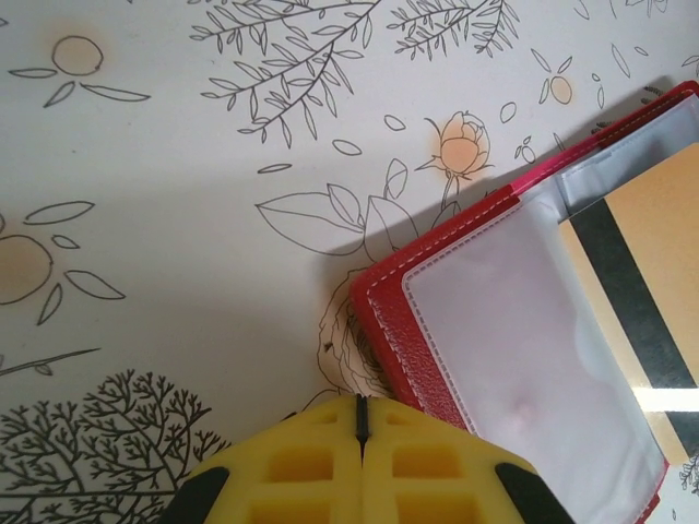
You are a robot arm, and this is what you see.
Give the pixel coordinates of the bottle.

I can't answer that: there isn't a bottle in the photo.

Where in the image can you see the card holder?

<421, 354>

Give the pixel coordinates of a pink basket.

This photo doesn't show any pink basket.

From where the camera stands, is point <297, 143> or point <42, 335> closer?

point <42, 335>

